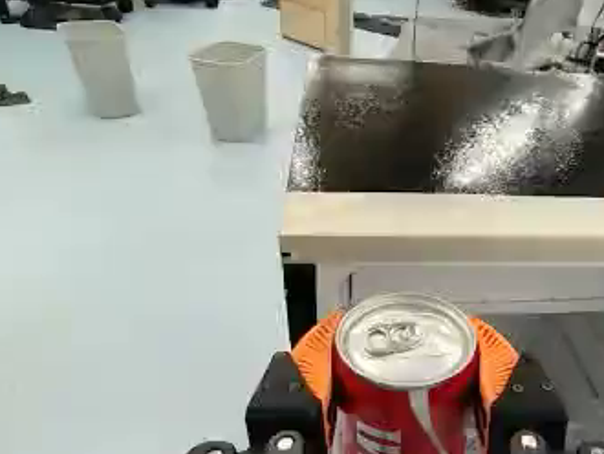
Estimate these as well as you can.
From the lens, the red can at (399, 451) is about 153 millimetres away.
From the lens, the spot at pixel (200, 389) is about 1139 millimetres away.
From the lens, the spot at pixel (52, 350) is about 1280 millimetres away.
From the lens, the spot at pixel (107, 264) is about 1566 millimetres away.
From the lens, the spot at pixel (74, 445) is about 1045 millimetres away.
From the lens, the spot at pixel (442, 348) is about 153 millimetres away.
